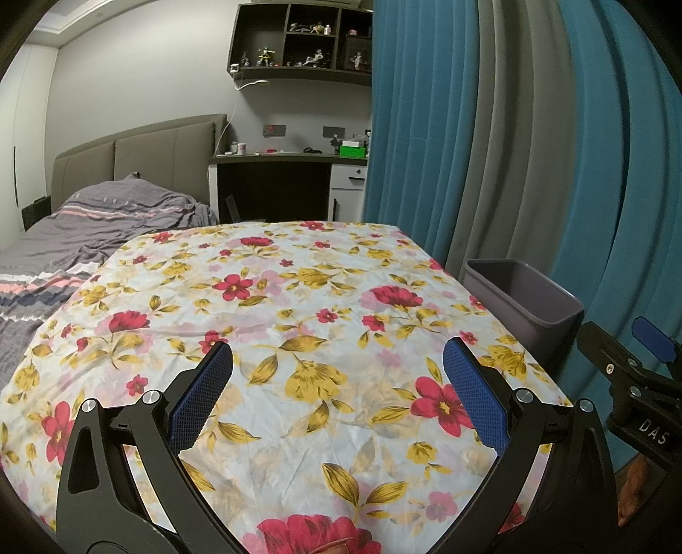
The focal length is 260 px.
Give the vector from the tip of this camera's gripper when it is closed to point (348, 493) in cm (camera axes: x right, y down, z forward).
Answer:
(0.8, 13.8, 1.6)

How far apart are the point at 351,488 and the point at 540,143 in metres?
0.681

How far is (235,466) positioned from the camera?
6.11 inches

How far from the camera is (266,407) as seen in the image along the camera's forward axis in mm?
216

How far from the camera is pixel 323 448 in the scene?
7.27 inches

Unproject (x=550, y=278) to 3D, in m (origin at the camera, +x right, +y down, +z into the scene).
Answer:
(0.494, 0.017, 0.455)

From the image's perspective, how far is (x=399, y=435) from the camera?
19.9 centimetres

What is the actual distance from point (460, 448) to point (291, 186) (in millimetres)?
1598

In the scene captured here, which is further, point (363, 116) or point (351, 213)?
point (363, 116)

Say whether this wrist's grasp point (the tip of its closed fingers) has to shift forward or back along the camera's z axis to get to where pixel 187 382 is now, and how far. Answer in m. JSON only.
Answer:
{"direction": "back", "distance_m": 0.057}

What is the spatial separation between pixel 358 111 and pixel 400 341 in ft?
6.395

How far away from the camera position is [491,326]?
0.355 meters

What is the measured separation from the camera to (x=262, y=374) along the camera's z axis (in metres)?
0.252

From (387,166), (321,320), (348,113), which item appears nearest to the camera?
(321,320)

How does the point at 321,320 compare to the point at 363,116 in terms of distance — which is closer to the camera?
the point at 321,320

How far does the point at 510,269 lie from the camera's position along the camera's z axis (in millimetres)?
531

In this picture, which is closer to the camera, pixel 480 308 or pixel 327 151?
pixel 480 308

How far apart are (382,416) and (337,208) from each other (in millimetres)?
1391

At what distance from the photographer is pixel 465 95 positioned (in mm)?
527

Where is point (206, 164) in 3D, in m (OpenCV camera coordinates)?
(-0.852, -0.695, 1.423)

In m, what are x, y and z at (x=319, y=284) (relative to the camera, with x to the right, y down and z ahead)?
(-0.031, 0.021, 0.431)

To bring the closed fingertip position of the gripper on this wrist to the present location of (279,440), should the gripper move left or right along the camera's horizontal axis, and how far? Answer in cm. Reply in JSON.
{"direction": "left", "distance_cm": 5.1}

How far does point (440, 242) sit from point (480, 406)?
72.5 cm

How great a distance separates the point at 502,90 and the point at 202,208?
1482 mm

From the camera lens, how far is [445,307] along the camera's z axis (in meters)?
0.395

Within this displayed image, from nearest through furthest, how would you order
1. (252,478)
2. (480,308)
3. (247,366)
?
(252,478)
(247,366)
(480,308)

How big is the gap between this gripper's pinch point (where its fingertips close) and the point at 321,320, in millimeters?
221
